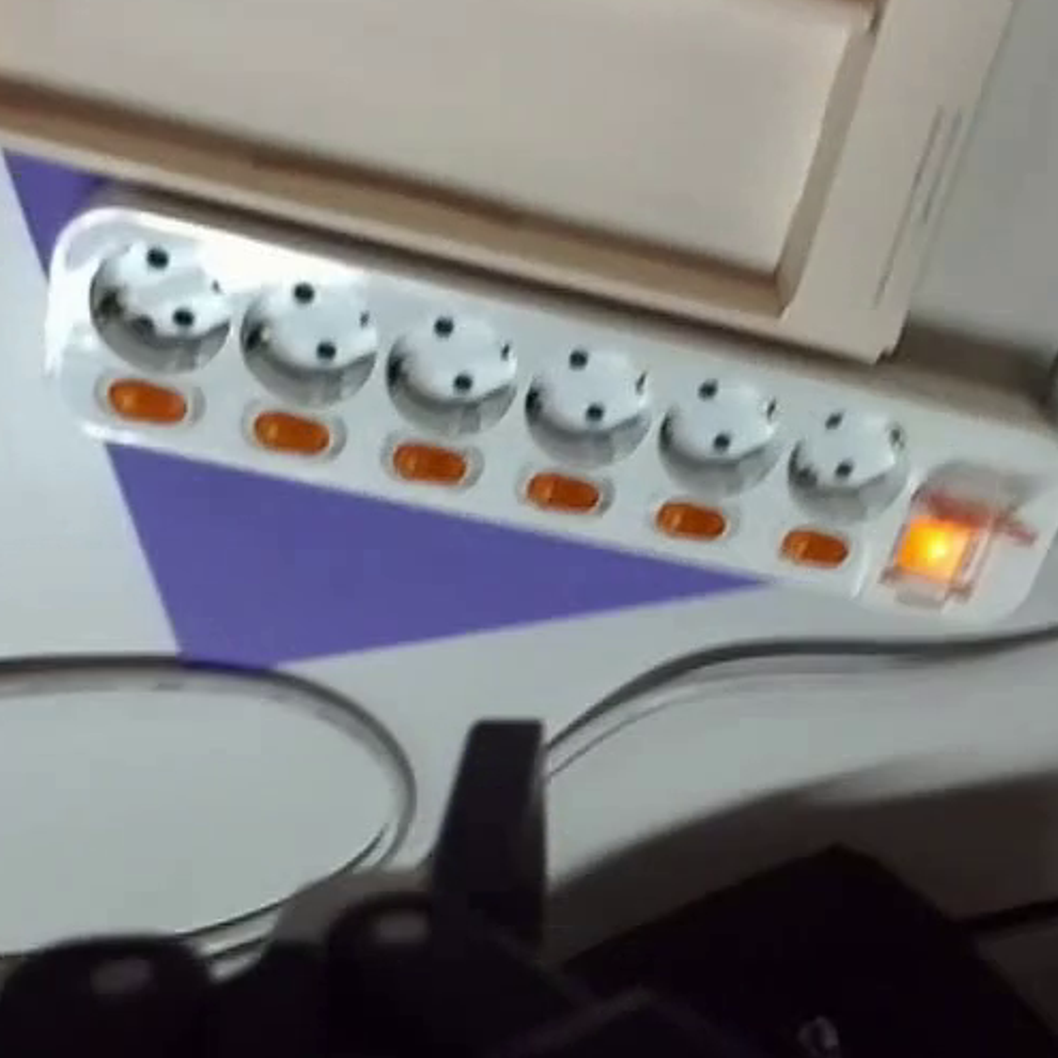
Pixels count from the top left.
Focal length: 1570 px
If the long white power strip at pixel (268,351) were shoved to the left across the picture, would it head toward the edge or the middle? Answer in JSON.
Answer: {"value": "the edge"}
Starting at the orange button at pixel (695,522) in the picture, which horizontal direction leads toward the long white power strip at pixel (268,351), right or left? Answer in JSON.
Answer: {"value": "left"}
